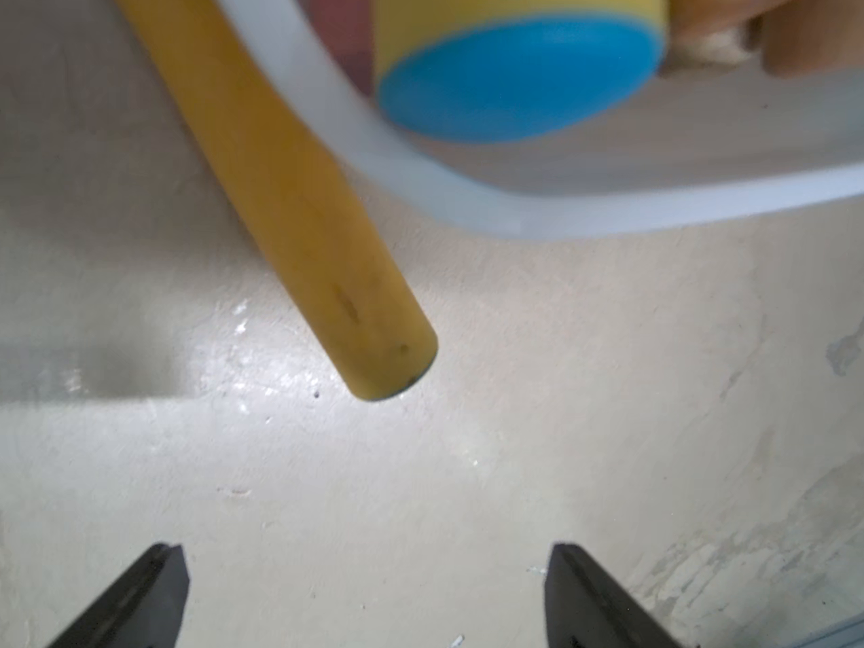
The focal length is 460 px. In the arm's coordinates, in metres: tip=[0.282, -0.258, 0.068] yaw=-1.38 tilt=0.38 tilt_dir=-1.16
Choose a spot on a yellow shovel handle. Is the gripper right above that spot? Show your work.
Yellow shovel handle: at (302, 208)
Spot straight below the gripper: (309, 428)
Error right in the picture ≈ -0.005 m
Error up in the picture ≈ 0.066 m
Picture right, in the arm's axes = (cos(yaw), sin(yaw)) = (cos(-1.38), sin(-1.38)) = (0.190, -0.982)
Picture up, in the arm's axes = (-sin(yaw), cos(yaw)) = (0.982, 0.190)
Move = error right * picture right + error up * picture up = -0.005 * (0.190, -0.982) + 0.066 * (0.982, 0.190) = (0.064, 0.017) m
Target = tip + move = (0.282, -0.258) + (0.064, 0.017) = (0.346, -0.241) m
Distance to move = sqrt(0.064^2 + 0.017^2) = 0.066 m
Lined up (within 0.02 m)? 0.066 >= 0.02, so no
